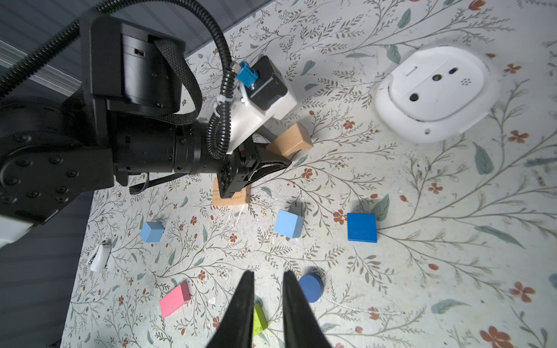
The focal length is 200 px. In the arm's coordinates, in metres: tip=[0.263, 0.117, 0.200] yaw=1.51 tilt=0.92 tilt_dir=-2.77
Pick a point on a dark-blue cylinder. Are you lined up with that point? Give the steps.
Dark-blue cylinder: at (310, 288)
Where the gripper would land, going straight down: (337, 257)
Error right in the picture ≈ -0.033 m
Error up in the picture ≈ -0.034 m
Picture right, in the arm's axes = (cos(yaw), sin(yaw)) = (cos(1.51), sin(1.51)) = (0.061, 0.998)
Picture up, in the arm's axes = (-sin(yaw), cos(yaw)) = (-0.998, 0.061)
Move = error right · picture right + error up · picture up = -0.033 · (0.061, 0.998) + (-0.034) · (-0.998, 0.061) = (0.032, -0.035) m
Target = tip + move = (0.263, 0.117) + (0.032, -0.035) = (0.295, 0.082) m
Distance to move = √(0.032² + (-0.035)²) = 0.047 m
Lined up (within 0.02 m)? 0.047 ≥ 0.02, so no
